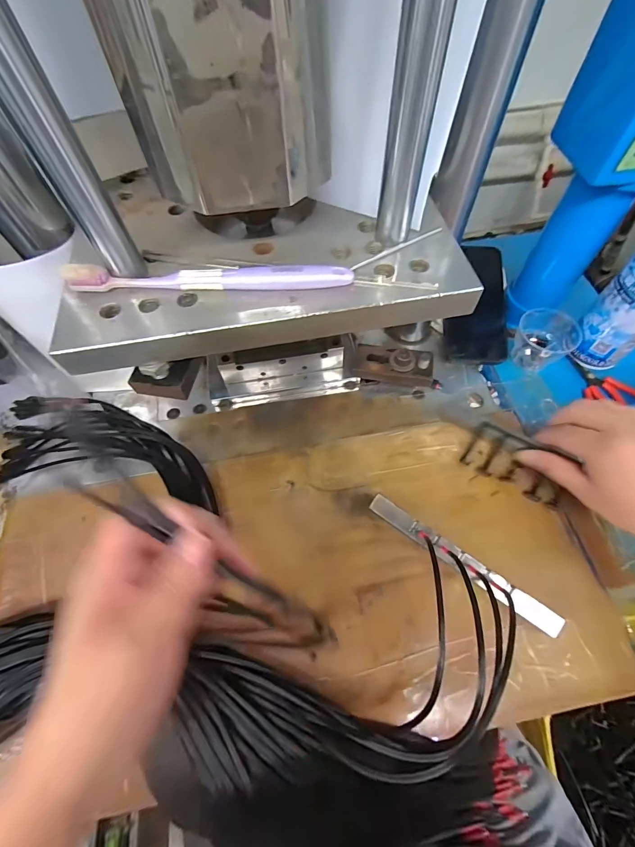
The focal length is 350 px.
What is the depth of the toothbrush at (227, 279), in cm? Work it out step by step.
Edge pixels: (62, 277), (354, 277)
Physical size across the line of sight ≈ 19.1 cm
Size in pixels = 354 - 62 = 292 px
Distance from the camera = focal length × physical size / size in pixels = 350 × 19.1 / 292 = 22.9 cm
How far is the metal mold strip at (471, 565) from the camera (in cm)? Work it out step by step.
Edge pixels: (371, 502), (561, 630)
Physical size across the line of sight ≈ 20.5 cm
Size in pixels = √((561 - 371)² + (630 - 502)²) = 229 px
Distance from the camera = focal length × physical size / size in pixels = 350 × 20.5 / 229 = 31.3 cm
